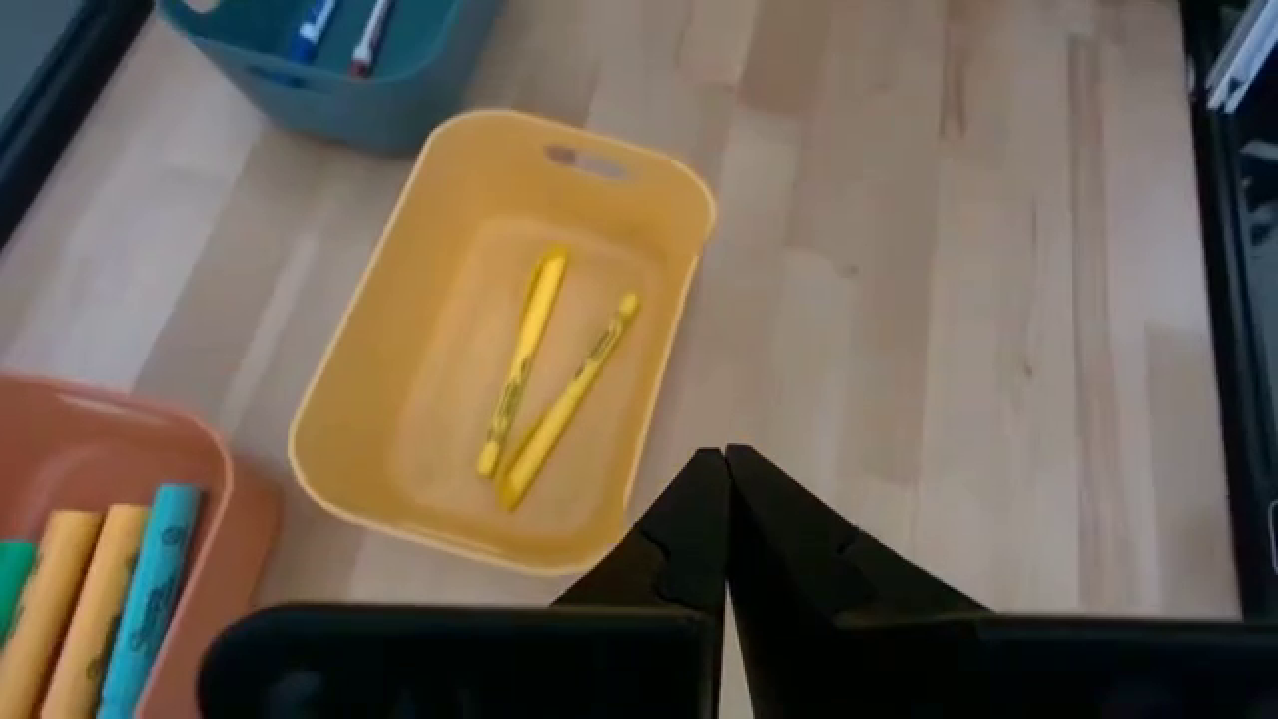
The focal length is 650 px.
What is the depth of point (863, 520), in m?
0.35
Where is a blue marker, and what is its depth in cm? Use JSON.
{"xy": [174, 512], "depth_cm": 30.4}
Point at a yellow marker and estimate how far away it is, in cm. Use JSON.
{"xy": [548, 430], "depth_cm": 34.0}
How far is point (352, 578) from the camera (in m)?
0.31
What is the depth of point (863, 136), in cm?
44.1
